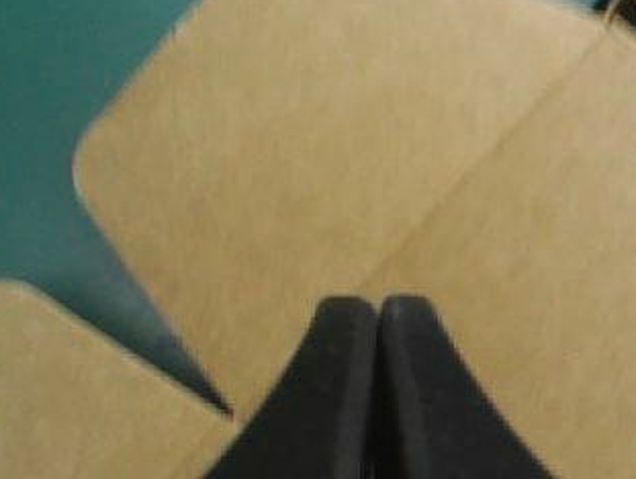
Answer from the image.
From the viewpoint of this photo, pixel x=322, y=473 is 8.4 cm away.
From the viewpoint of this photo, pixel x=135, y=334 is 37.4 cm away.
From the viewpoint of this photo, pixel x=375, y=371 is 10.3 cm away.
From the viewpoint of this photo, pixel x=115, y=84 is 38.4 cm away.
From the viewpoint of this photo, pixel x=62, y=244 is 37.8 cm away.
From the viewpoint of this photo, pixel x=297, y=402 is 9.5 cm away.
